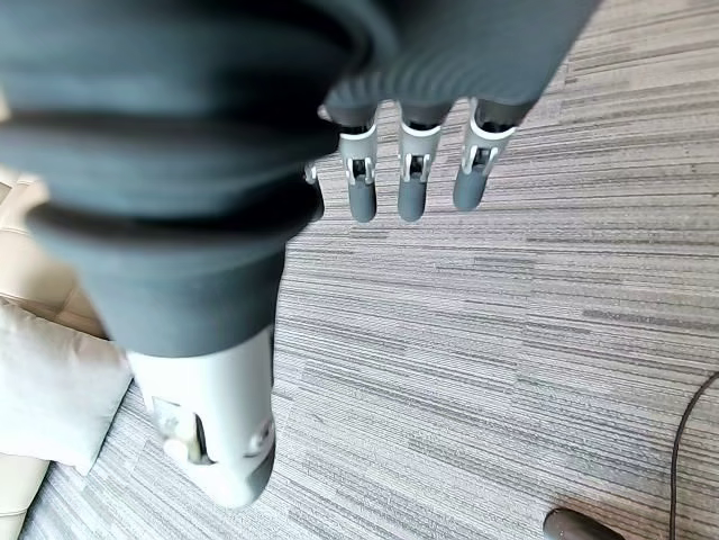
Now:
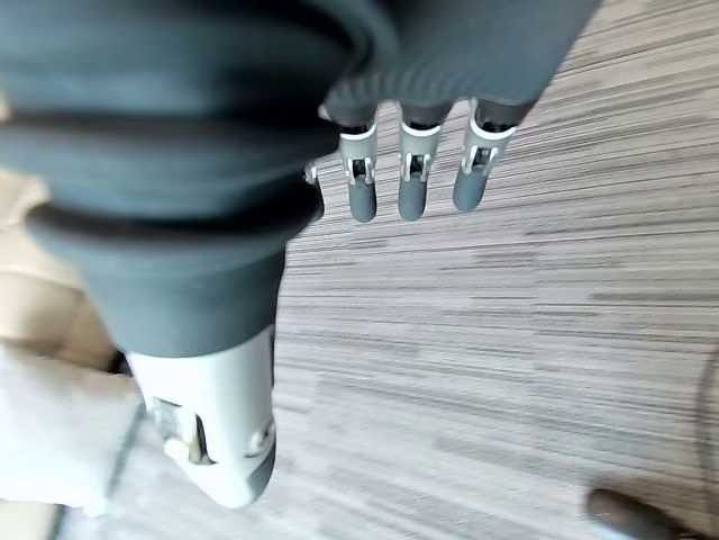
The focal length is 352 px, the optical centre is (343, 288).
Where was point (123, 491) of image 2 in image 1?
[109, 453]
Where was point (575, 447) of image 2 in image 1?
[547, 463]
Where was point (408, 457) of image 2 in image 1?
[382, 453]
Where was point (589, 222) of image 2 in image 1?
[594, 234]
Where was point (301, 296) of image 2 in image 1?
[297, 281]
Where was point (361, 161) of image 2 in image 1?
on the gripper
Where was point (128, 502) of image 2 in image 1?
[114, 465]
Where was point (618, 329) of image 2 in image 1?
[607, 349]
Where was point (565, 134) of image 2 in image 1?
[582, 136]
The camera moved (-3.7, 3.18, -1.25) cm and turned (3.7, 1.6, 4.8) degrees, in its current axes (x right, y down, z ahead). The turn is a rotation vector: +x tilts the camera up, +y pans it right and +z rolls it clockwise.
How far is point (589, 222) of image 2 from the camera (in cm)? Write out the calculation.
In image 1: (594, 234)
Lens distortion: small
Corrected for the turn = (594, 234) rotated by (-3.7, -1.6, -4.8) degrees = (573, 238)
Shift in x = 573 - 589 = -16 px
Pixels from centre = 573 - 343 = 230 px
Depth = (focal length · move right - pixels from centre · move ahead) / shift = (352 · (-3.7) - 230 · (-1.25)) / (-16) = (-1302.4 - (-287.5)) / (-16) = -1014.9 / (-16) = 63.4 cm
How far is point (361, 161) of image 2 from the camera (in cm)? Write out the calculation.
In image 1: it moves with the camera, so can't triangulate
Depth ≈ 14.1 cm
